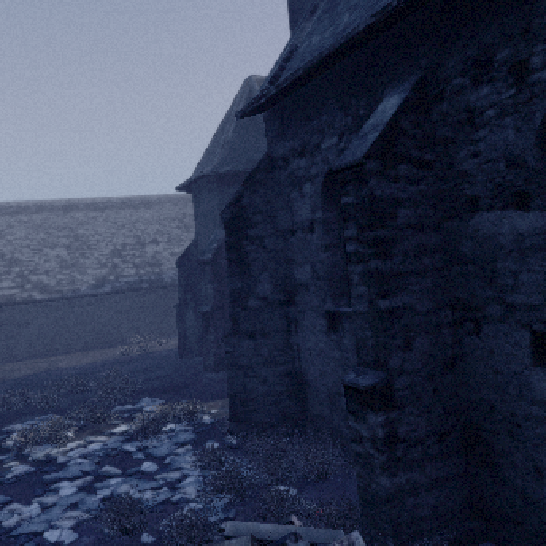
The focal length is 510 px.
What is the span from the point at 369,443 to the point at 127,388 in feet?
38.5

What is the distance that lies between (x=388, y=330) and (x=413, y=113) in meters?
2.99

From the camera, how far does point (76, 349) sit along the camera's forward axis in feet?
87.6

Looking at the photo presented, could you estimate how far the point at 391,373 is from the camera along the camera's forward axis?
676 centimetres

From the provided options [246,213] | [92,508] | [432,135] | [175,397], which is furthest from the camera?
[175,397]

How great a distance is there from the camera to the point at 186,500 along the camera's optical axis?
29.0 ft

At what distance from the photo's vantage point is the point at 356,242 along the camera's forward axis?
704cm

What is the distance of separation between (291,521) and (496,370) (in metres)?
3.33

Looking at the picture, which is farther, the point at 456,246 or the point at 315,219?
the point at 315,219

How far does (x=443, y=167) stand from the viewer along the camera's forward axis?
281 inches

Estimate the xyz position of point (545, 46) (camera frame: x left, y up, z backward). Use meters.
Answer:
(-2.96, 2.51, -5.68)

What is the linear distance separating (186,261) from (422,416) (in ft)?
52.1

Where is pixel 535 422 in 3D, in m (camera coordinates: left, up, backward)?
(-2.98, -1.67, -6.52)

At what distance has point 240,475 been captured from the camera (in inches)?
365

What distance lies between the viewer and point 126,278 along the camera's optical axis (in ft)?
93.5

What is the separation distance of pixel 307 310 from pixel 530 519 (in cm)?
503

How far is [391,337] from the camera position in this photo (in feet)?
22.2

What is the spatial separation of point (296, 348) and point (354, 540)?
5.14 metres

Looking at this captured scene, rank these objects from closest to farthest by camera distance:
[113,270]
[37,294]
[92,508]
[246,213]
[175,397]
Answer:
[92,508] < [246,213] < [175,397] < [37,294] < [113,270]

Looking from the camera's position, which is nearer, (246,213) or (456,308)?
(456,308)

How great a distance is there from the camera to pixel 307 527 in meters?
6.95

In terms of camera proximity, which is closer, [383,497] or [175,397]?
[383,497]

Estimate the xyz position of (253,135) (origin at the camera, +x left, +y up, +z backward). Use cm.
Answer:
(83, 544, -1946)
